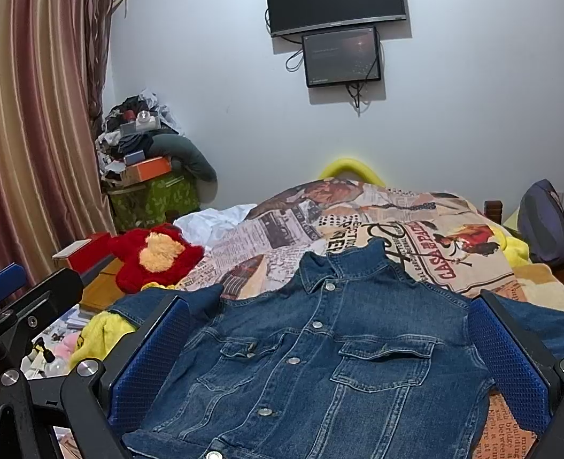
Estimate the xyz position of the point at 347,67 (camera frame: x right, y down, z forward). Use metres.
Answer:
(0.320, -0.832, 1.523)

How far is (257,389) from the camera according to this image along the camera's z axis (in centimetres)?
40.5

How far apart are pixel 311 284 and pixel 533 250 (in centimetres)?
139.7

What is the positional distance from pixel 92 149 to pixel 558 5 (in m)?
2.946

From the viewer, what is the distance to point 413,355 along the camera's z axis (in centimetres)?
41.1

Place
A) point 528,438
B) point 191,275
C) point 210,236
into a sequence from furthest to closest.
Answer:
point 210,236 > point 191,275 > point 528,438

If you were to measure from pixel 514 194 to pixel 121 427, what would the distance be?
79.13 inches

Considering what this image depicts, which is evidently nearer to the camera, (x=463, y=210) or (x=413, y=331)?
(x=413, y=331)

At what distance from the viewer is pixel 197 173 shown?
80.86 inches

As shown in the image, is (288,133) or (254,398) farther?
(288,133)

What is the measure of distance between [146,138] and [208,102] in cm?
46.5

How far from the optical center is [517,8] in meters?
1.104

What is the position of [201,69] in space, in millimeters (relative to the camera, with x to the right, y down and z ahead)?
(-545, -997, 1882)

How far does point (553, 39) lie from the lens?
3.571ft

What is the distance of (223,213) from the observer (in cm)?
132.8

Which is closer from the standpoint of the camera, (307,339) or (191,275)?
(307,339)

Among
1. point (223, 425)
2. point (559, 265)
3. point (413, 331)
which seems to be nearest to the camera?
point (223, 425)

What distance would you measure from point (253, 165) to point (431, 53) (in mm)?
1248

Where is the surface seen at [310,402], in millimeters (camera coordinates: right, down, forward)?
(27, 204, 349)

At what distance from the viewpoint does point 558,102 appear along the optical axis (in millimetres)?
1220

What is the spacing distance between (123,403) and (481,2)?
195.8 cm

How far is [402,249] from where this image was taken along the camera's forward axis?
27.26 inches

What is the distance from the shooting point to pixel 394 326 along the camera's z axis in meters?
0.487
